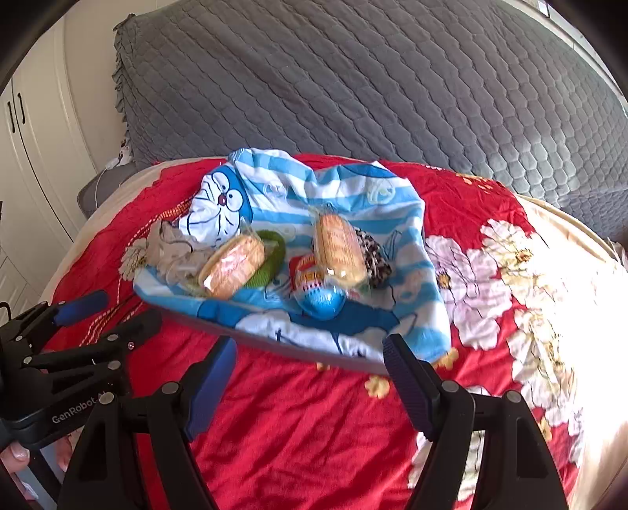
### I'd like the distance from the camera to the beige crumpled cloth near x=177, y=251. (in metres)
0.233 metres

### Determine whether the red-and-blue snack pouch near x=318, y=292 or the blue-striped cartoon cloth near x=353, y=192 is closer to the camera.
the red-and-blue snack pouch

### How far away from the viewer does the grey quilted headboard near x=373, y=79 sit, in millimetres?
377 millimetres

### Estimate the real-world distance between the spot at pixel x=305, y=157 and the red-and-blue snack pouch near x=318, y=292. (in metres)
0.378 metres

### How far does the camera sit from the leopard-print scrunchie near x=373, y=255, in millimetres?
251 millimetres

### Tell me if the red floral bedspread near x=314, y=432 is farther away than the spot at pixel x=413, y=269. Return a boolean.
false

